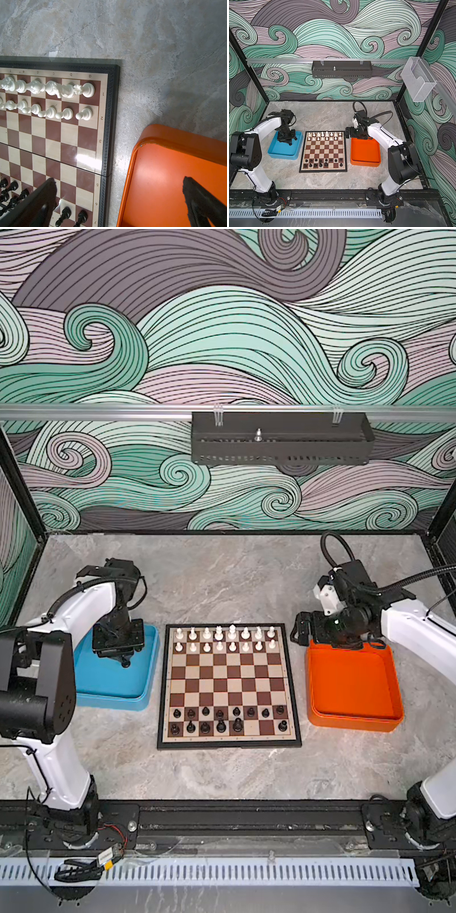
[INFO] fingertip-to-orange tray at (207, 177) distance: 12.3 cm.
